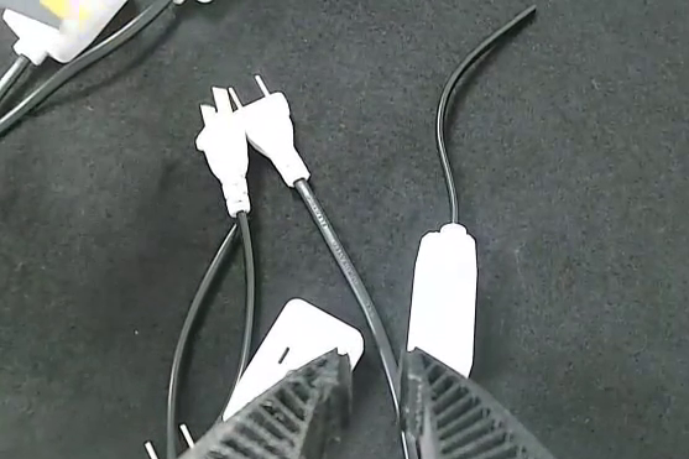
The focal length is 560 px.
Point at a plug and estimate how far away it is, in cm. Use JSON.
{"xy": [220, 141], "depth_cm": 22.5}
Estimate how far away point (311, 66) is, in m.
0.245
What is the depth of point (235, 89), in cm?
24.3
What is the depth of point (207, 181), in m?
0.230
